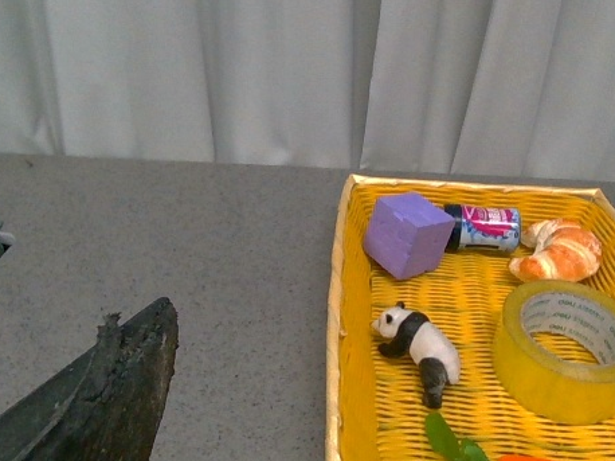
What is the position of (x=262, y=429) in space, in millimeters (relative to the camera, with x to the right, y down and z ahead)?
(-32, 147, 401)

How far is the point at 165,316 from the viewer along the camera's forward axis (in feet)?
0.310

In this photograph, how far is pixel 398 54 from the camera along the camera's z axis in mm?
620

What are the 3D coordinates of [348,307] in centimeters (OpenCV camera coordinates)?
(3.4, 6.1, 43.1)

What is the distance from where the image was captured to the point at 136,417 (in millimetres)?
85

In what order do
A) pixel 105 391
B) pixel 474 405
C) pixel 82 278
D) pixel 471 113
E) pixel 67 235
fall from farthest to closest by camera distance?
1. pixel 471 113
2. pixel 67 235
3. pixel 82 278
4. pixel 474 405
5. pixel 105 391

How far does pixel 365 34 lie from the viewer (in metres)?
0.644

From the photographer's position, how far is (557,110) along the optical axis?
68.0 centimetres

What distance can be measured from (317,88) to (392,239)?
25.6 centimetres

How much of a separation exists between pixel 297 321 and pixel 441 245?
0.523 ft

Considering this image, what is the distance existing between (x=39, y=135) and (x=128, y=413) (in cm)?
76.2

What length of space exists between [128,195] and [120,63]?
0.163 metres

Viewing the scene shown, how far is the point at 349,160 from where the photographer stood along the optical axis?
731mm

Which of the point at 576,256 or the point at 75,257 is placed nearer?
the point at 576,256

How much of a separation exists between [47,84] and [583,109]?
2.292 feet

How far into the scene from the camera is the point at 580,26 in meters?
0.617

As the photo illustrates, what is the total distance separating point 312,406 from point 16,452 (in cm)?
37.0

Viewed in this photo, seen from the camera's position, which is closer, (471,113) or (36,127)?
(471,113)

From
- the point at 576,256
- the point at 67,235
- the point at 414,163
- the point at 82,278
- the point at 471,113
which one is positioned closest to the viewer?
the point at 576,256

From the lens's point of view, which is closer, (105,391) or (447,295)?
(105,391)

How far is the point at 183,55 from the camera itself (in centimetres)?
65.8

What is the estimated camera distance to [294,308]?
0.508 meters

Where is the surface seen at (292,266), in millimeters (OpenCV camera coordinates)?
(-15, 37, 559)
